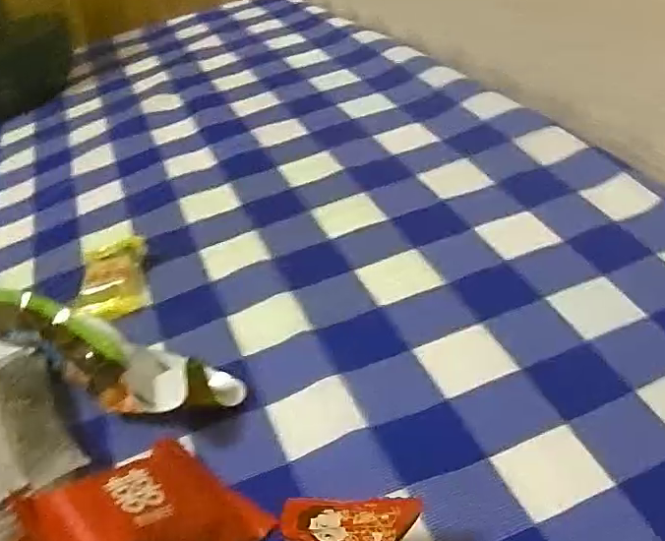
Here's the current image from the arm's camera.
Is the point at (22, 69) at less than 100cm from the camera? Yes.
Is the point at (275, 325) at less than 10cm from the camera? No.
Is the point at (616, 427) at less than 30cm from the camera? Yes.
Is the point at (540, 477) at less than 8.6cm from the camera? No.
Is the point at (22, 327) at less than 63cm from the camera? Yes.
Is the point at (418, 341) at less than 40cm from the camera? Yes.
